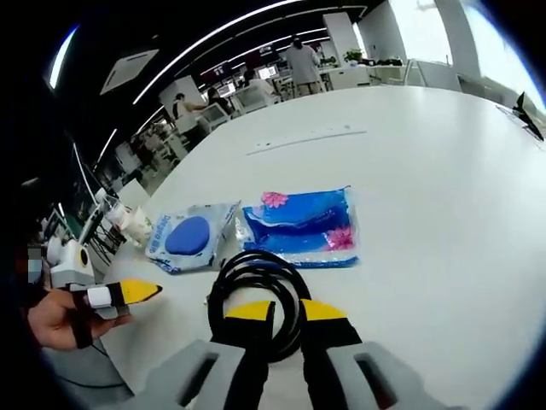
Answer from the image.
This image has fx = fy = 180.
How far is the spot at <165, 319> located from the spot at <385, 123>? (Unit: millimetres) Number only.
563
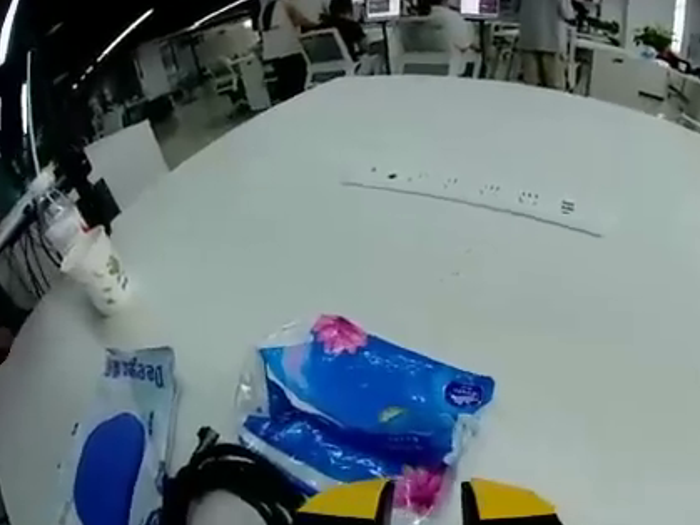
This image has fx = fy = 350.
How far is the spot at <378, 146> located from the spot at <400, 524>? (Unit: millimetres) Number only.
461
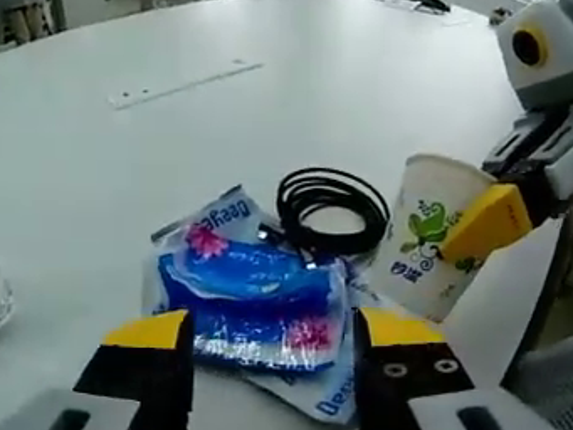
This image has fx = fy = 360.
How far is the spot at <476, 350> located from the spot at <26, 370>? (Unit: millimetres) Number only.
358
